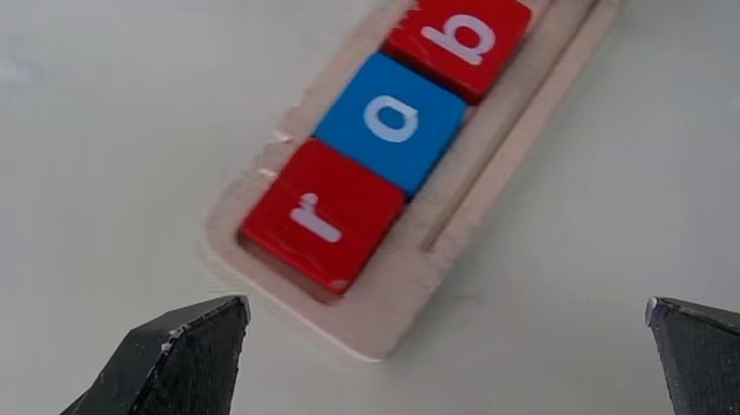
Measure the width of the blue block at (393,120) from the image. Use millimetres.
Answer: 31 millimetres
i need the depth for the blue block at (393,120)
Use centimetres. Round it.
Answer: 15 centimetres
